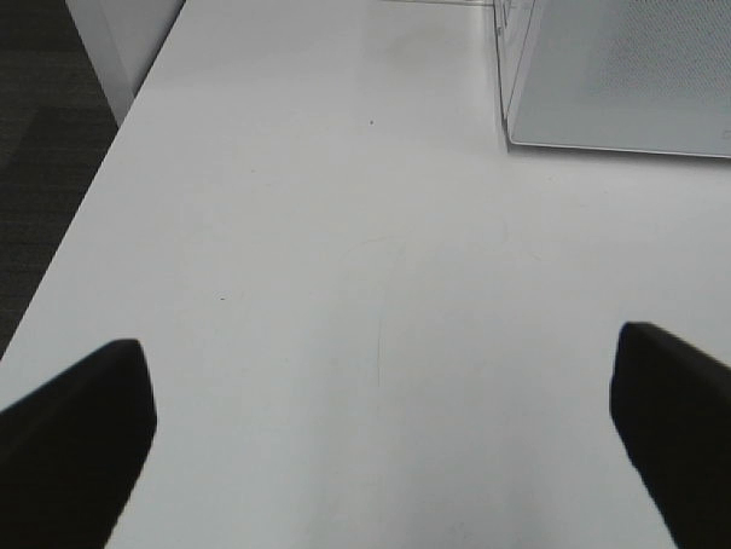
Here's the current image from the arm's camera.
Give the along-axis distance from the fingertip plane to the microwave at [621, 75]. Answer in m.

0.374 m from the fingertips.

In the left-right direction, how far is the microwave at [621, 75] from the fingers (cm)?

About 18.6 cm right.

